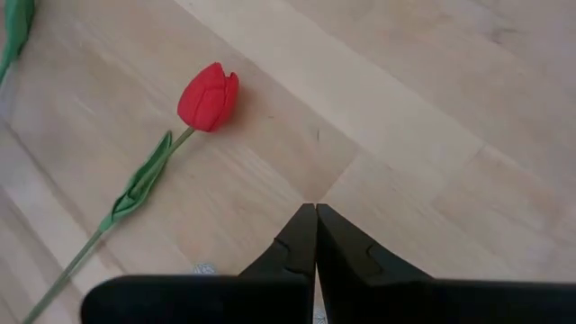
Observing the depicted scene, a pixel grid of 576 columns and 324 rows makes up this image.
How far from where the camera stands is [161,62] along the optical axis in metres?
0.229

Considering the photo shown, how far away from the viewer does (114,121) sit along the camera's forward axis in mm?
239

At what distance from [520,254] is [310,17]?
0.191 m

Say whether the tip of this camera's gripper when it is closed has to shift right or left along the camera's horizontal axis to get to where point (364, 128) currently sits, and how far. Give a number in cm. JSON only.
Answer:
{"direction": "right", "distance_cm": 3.7}

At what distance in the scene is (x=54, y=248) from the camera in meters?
0.251

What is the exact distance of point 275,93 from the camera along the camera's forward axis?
0.659 feet

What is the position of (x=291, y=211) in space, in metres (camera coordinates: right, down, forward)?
(0.001, 0.032, 0.194)

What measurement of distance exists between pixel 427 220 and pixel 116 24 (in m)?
0.284

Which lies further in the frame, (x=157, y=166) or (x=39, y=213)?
(x=39, y=213)

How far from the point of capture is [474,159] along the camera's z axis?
0.165 m

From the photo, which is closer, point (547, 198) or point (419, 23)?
point (547, 198)

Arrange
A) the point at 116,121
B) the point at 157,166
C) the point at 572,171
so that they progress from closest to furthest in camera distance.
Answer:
the point at 572,171 < the point at 157,166 < the point at 116,121

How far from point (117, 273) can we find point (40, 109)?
17.0cm

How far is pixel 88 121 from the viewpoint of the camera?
0.248 m

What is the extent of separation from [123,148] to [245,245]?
0.427ft

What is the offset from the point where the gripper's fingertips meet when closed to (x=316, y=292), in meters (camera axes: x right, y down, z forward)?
(0.007, 0.065, 0.076)

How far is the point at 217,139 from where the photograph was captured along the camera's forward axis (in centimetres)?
21.2

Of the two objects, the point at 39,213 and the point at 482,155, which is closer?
the point at 482,155

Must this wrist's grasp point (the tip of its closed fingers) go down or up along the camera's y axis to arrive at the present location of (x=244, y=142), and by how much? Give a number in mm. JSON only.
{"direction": "up", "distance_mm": 33}

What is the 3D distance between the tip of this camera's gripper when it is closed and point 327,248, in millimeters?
28

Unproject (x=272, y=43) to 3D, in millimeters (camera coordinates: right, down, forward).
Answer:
(-12, -84, 204)

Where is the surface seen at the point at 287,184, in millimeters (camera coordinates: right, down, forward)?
(-1, 14, 195)

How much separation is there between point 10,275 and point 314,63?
0.329 metres

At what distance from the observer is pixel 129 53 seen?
239 mm

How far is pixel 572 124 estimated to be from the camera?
0.153 meters

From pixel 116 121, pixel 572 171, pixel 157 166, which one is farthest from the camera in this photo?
pixel 116 121

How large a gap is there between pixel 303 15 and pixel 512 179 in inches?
6.44
